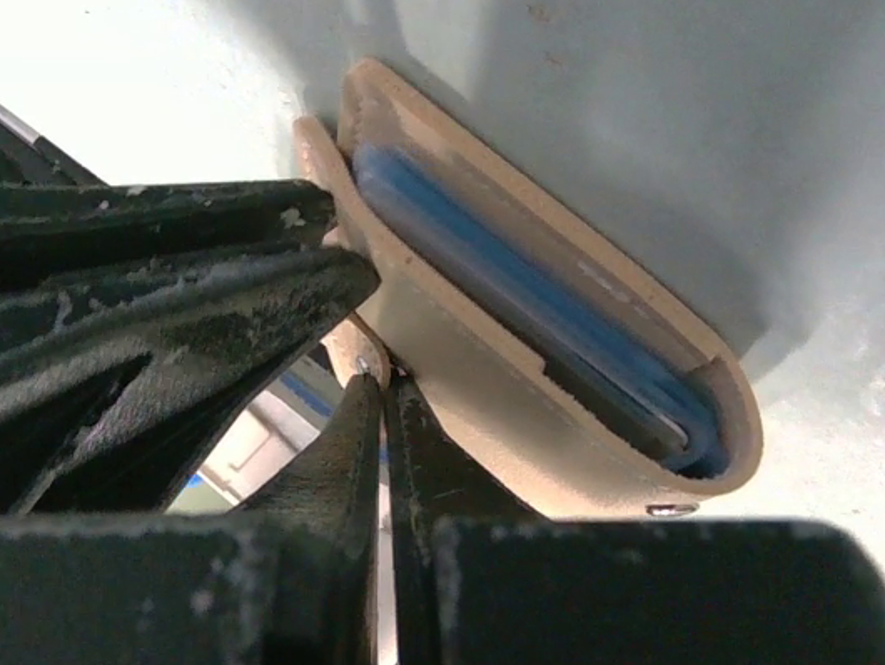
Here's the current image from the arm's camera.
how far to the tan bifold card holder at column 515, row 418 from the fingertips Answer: about 4.6 cm
